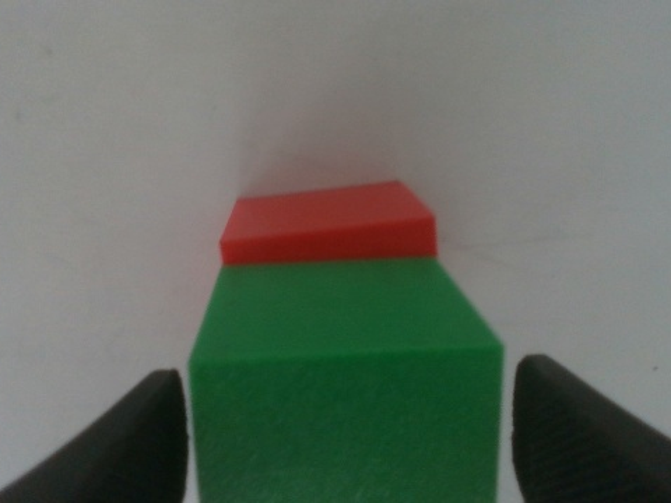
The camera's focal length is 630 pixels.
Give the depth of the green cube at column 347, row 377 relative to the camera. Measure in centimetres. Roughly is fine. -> ~10 centimetres
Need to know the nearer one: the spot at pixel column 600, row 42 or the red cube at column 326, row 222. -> the red cube at column 326, row 222
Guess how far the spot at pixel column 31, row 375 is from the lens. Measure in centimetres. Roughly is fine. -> ~20 centimetres
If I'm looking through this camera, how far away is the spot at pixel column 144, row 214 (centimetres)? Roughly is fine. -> ~19 centimetres
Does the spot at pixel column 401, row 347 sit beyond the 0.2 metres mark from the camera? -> no
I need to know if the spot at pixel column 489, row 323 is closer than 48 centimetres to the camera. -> yes
